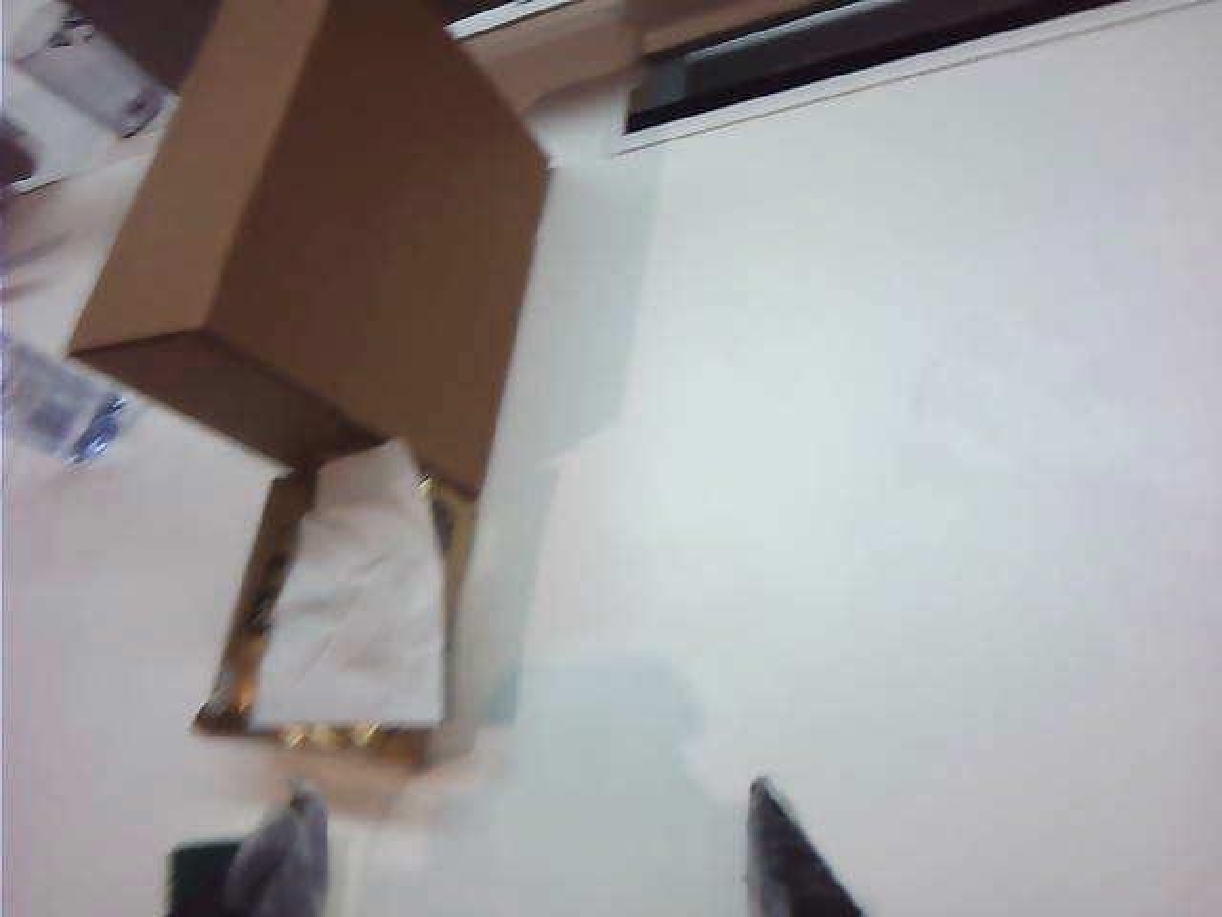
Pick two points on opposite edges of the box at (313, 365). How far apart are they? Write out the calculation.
Real size ≈ 19.4 cm
Edge pixels: (83, 316), (497, 404)
Size in pixels = √((497 − 83)² + (404 − 316)²) = 423 px
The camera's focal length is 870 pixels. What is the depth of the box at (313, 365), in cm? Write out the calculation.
Depth = focal length × real size / size in pixels = 870 × 19.4 / 423 = 39.9 cm
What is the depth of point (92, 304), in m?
0.37
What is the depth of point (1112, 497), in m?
0.33
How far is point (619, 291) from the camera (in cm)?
48.5
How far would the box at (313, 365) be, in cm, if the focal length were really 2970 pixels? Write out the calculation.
Depth = focal length × real size / size in pixels = 2970 × 19.4 / 423 = 136.2 cm
